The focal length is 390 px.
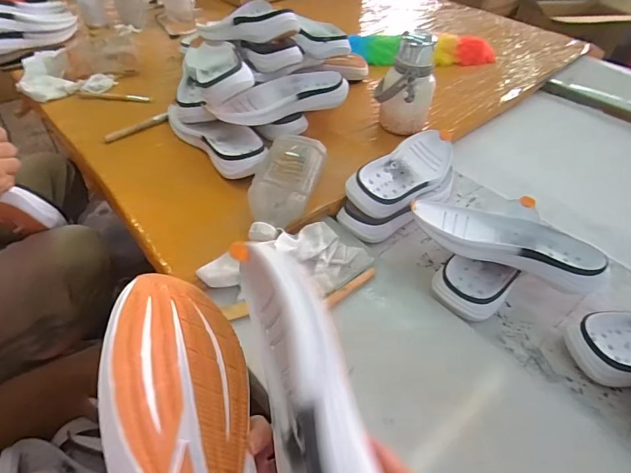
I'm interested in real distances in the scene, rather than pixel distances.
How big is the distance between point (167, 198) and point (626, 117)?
97.9cm

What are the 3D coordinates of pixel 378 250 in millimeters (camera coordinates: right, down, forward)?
(100, 22, 612)

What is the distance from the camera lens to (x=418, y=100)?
741 mm

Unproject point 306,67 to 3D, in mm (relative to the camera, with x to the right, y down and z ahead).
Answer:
(-18, -387, 894)

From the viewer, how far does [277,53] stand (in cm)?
74.1

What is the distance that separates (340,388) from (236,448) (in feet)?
0.29

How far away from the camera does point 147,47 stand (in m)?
1.08

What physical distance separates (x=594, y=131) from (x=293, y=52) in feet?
2.45

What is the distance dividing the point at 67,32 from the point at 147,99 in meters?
0.44

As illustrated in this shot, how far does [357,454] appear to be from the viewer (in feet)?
0.81

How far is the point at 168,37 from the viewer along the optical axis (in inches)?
44.49

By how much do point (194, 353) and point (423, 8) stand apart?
1379 mm

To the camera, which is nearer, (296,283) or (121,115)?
(296,283)

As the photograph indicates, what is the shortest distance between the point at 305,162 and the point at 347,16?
1.21 metres

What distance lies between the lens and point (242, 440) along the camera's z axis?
0.939 ft

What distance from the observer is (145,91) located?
880mm

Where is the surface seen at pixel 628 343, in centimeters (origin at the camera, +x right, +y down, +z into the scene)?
(39.9, 13.7, 48.0)

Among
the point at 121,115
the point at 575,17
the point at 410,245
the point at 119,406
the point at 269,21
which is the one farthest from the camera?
the point at 575,17

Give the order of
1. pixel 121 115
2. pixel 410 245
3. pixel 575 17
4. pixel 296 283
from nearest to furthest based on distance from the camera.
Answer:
pixel 296 283
pixel 410 245
pixel 121 115
pixel 575 17

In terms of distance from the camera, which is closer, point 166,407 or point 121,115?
point 166,407

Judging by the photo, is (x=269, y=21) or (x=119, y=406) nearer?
(x=119, y=406)

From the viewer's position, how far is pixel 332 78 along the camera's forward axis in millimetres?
775

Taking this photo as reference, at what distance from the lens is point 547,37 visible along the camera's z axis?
3.467 feet
